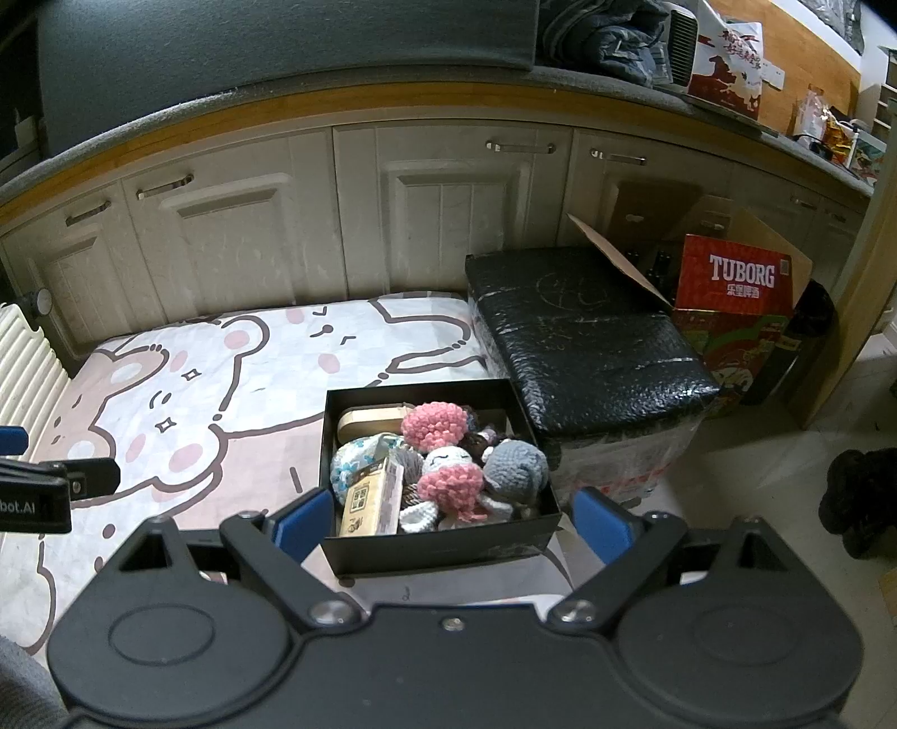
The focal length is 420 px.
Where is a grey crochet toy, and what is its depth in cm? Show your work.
Position in the image: (515, 466)
Edges: (484, 463), (547, 481)
Size in pixels = sqrt((547 - 484)**2 + (481 - 463)**2) = 66 px
Physical size ~ 5.5 cm
Distance from the camera = focal length * physical size / size in pixels = 420 * 5.5 / 66 = 35.0 cm
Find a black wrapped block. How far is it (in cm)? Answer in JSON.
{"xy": [589, 353], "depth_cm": 46.1}
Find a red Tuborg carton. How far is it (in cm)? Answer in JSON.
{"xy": [739, 281], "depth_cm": 51.4}
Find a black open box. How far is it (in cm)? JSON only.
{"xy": [443, 547], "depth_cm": 32.4}
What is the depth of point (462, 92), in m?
0.443
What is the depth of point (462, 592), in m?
0.339
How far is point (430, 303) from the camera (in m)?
0.662
